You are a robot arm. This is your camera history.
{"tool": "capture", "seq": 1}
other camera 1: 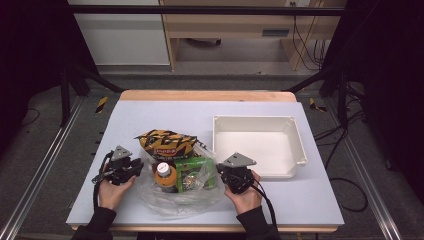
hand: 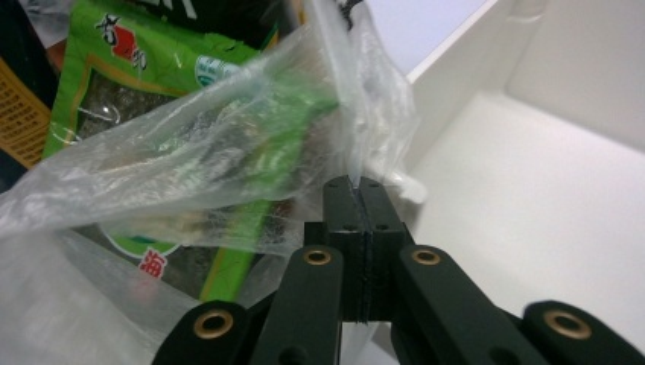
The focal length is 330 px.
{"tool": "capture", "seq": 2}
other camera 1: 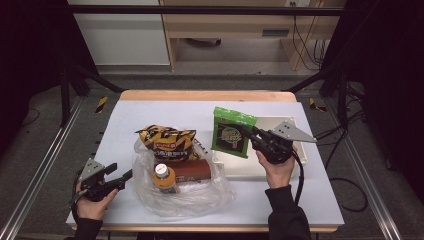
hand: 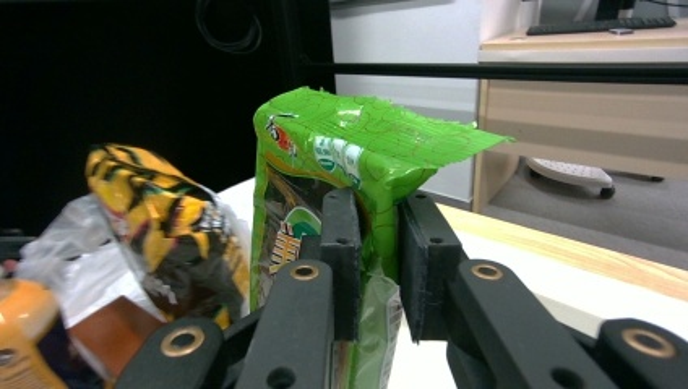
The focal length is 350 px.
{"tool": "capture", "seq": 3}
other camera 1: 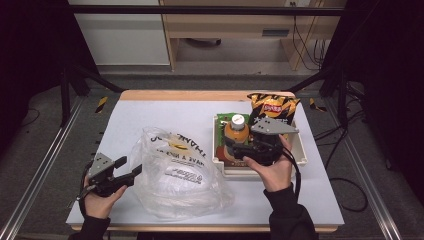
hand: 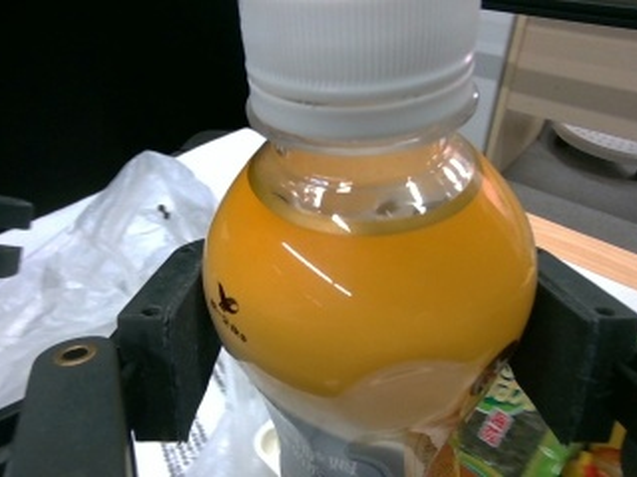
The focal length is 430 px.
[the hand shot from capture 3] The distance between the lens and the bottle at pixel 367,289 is 6 centimetres.
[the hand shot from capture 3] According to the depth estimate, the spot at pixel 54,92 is 115 centimetres from the camera.
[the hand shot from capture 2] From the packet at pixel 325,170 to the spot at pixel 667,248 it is 165 centimetres.
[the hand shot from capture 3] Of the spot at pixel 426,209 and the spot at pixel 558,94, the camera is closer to the spot at pixel 426,209.
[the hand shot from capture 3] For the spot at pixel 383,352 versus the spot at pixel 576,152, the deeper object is the spot at pixel 576,152.
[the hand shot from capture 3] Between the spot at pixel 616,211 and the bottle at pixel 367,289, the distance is 173 centimetres.
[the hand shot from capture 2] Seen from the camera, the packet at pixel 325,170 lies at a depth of 13 centimetres.
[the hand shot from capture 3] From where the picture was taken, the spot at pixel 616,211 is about 146 centimetres away.
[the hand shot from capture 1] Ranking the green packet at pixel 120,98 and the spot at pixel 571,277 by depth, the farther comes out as the spot at pixel 571,277.
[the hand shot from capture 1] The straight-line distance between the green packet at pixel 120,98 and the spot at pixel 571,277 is 22 centimetres.
